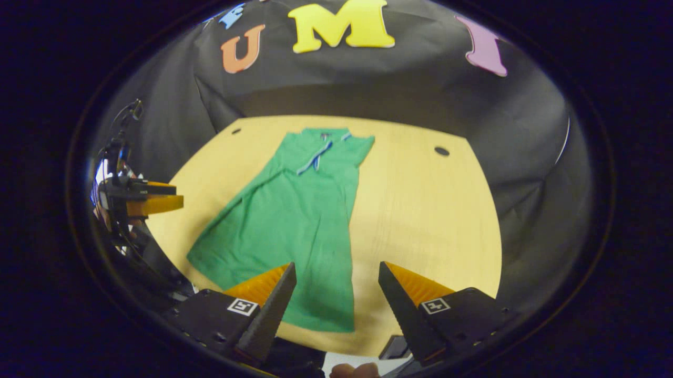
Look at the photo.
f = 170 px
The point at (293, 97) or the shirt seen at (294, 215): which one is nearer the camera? shirt seen at (294, 215)
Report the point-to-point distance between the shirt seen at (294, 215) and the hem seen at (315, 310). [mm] 207
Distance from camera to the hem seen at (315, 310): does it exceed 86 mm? Yes.
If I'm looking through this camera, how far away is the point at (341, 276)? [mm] 242
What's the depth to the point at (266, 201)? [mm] 350
